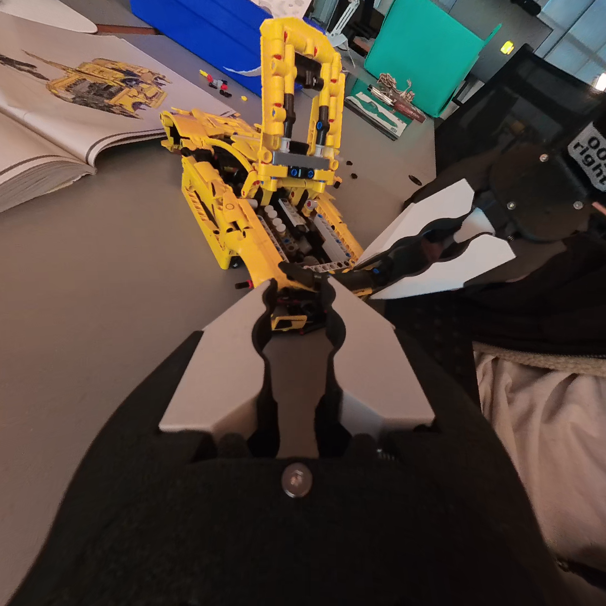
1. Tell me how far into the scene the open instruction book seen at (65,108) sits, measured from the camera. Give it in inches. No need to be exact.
around 9 in
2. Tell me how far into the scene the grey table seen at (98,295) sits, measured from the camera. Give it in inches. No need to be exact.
around 6 in
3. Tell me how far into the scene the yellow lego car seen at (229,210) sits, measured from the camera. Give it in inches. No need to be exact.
around 7 in
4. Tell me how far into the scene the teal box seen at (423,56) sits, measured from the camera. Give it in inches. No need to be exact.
around 40 in
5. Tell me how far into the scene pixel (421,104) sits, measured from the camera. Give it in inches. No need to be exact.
around 44 in
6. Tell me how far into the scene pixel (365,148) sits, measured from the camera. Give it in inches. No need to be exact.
around 21 in
